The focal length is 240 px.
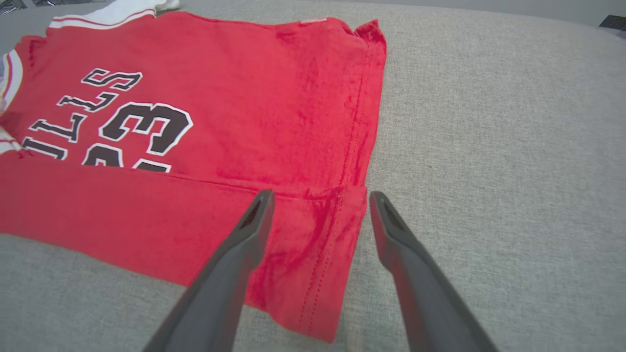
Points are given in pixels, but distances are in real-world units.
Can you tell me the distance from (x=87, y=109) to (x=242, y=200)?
0.187 meters

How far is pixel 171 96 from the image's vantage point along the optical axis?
0.211m

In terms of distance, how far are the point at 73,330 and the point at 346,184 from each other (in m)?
0.199

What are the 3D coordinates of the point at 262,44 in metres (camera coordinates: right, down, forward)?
(-0.050, -0.130, 0.236)

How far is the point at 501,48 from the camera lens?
0.741ft

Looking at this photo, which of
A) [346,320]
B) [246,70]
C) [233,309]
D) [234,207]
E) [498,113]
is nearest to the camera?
[233,309]

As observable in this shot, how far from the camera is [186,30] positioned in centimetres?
25.1

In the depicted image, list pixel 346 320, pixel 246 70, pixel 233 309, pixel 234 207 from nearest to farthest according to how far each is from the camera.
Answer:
1. pixel 233 309
2. pixel 346 320
3. pixel 234 207
4. pixel 246 70

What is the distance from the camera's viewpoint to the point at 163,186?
0.168 metres

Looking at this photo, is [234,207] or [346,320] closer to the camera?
[346,320]

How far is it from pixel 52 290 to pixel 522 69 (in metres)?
0.412

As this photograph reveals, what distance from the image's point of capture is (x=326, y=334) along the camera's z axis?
0.116 m

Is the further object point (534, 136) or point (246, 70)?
point (246, 70)

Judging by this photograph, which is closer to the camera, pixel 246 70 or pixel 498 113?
pixel 498 113

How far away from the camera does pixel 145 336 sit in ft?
0.453

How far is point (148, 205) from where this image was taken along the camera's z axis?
16.4cm

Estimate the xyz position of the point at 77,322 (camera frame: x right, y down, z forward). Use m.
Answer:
(-0.150, 0.095, 0.144)

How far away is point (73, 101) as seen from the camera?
22.0cm

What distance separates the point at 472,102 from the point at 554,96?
7.6 cm

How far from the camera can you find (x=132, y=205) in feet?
0.543

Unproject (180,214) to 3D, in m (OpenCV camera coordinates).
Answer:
(-0.088, 0.027, 0.159)

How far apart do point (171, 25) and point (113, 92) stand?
96 mm

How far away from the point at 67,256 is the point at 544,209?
32.6cm
